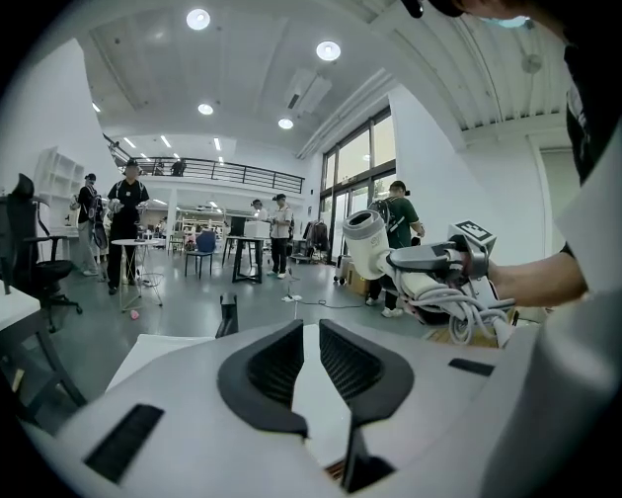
which is deeper the point at (346,256) or the point at (215,137)
(A) the point at (346,256)
(B) the point at (215,137)
(B)
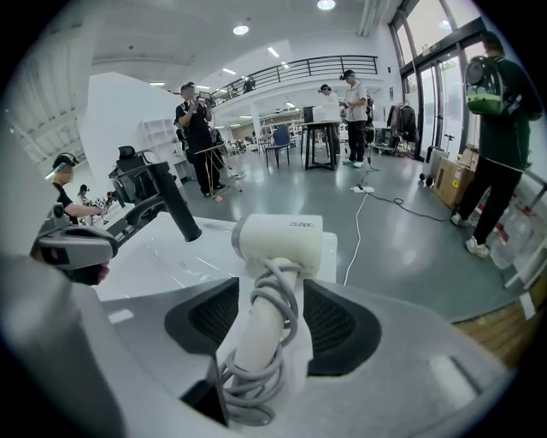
which is deeper the point at (370,193) or the point at (358,133)
(A) the point at (358,133)
(B) the point at (370,193)
(A)
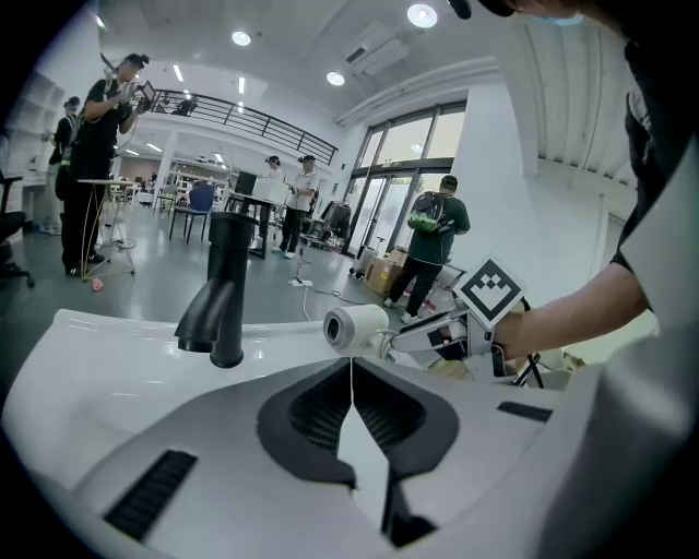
which is deeper the point at (273,349) or the point at (417,284)
(A) the point at (417,284)
(B) the point at (273,349)
(A)
